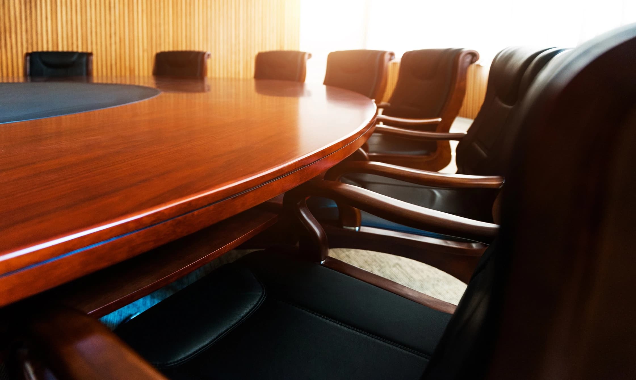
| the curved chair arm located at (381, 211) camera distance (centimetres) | 82 |
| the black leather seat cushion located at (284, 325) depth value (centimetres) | 76 |
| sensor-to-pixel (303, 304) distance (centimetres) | 81 |
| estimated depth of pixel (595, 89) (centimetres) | 37 |
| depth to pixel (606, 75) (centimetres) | 37 |
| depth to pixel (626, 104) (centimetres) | 37 |
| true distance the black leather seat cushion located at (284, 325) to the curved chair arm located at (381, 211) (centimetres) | 24 |
